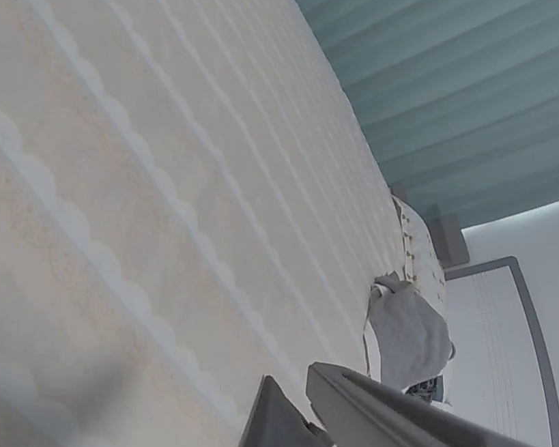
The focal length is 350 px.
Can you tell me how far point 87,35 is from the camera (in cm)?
18.8

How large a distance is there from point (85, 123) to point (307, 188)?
36.2 cm

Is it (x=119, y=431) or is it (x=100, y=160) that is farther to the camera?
(x=100, y=160)

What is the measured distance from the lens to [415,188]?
1843 mm

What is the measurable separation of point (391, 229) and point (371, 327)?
624mm

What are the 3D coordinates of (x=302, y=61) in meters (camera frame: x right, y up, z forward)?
(0.066, 0.352, 0.767)

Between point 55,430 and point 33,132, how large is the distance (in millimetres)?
143

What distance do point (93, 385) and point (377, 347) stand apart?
532mm

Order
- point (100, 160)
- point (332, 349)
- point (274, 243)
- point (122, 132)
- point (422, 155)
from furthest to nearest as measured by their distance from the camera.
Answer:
point (422, 155), point (332, 349), point (274, 243), point (122, 132), point (100, 160)

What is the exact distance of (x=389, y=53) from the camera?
1471mm

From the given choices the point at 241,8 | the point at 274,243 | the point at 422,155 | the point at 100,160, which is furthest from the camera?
the point at 422,155

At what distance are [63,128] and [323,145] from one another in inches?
21.70

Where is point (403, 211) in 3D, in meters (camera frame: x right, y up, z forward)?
(0.501, 0.042, 1.480)

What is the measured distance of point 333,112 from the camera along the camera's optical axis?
887mm

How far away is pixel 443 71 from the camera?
1479 mm

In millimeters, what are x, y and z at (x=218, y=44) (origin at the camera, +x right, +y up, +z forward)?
(-59, 202, 373)

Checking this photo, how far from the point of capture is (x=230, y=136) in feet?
1.083

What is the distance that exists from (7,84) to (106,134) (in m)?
0.066

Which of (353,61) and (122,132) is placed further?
(353,61)

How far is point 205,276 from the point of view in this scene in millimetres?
244

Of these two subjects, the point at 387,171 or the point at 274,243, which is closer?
the point at 274,243

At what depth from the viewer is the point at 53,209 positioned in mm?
143

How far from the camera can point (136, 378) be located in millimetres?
168
